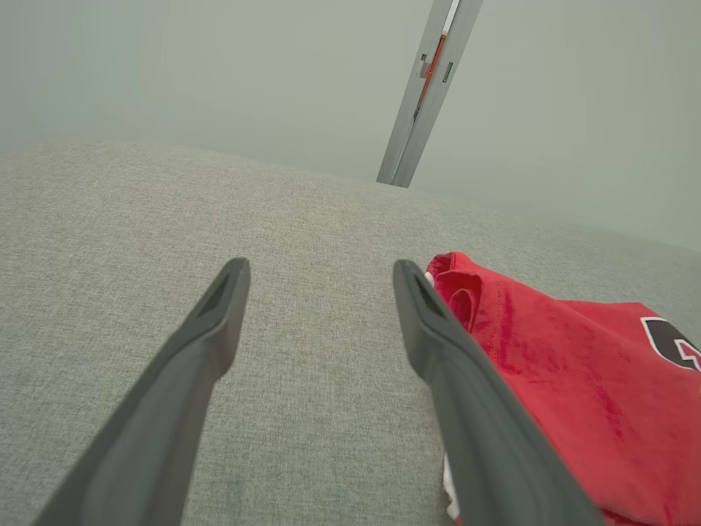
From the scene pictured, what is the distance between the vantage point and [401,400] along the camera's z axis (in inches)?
8.25

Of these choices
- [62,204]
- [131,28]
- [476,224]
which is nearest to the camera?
[62,204]

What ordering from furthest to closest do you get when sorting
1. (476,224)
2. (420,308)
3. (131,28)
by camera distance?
1. (131,28)
2. (476,224)
3. (420,308)

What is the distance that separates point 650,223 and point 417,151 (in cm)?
61.7

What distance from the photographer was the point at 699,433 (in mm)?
205

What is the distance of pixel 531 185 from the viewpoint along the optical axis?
2.688 ft

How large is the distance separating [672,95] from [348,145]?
64.2 cm

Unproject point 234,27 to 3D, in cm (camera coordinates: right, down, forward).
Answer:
(-20.0, -41.5, 58.4)

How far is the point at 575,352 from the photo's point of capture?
22.3 centimetres

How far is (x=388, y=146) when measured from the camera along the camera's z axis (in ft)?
2.430

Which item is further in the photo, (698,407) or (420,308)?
(698,407)

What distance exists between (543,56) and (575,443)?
27.61 inches

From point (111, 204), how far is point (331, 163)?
528 millimetres

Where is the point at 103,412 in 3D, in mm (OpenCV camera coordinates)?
(-118, 72, 159)

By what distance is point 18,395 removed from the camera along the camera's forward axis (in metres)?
0.151

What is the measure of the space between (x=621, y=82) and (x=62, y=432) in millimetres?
951

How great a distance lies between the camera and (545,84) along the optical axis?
690 mm

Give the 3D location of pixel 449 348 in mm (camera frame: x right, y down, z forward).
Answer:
(21, 18, 78)

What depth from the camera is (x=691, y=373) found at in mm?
230

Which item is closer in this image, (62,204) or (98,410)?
(98,410)

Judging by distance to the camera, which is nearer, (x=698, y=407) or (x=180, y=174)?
(x=698, y=407)

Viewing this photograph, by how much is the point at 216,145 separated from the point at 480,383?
0.753 metres

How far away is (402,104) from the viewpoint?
2.266 ft
